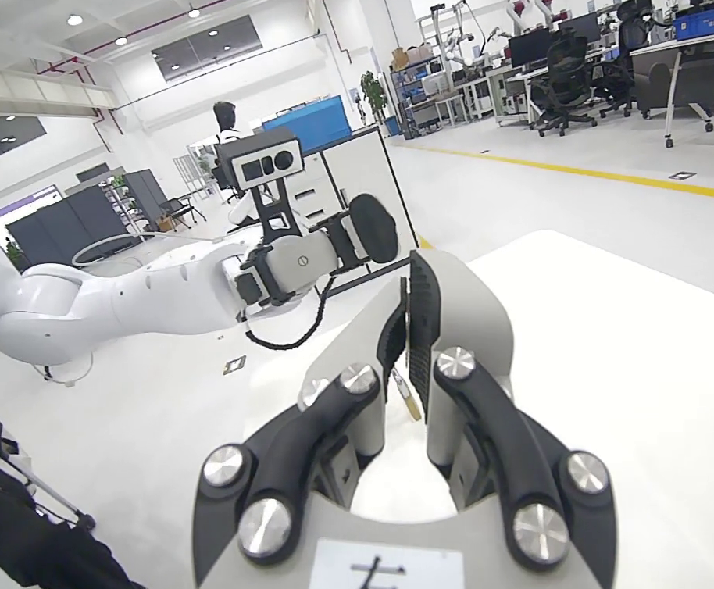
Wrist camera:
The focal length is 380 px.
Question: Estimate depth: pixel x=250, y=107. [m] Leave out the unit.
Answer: 6.40

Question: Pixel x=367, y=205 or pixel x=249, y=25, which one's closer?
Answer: pixel x=367, y=205

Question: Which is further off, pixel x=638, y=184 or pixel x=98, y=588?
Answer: pixel x=638, y=184

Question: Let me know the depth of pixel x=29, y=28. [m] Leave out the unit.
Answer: 4.65

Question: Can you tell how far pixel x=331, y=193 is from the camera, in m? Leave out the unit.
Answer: 2.07

